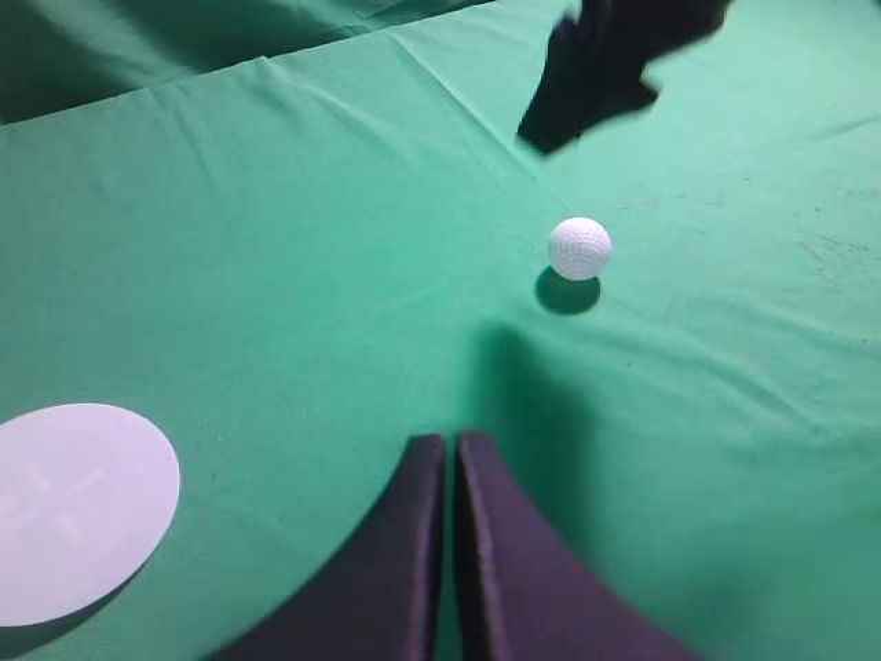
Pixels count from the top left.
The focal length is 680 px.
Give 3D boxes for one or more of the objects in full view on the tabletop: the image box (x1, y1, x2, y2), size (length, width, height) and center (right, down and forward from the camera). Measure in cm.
- white golf ball: [548, 218, 613, 281]; [3.8, 2.6, 3.9]; [8.8, -4.8, 43.1] cm

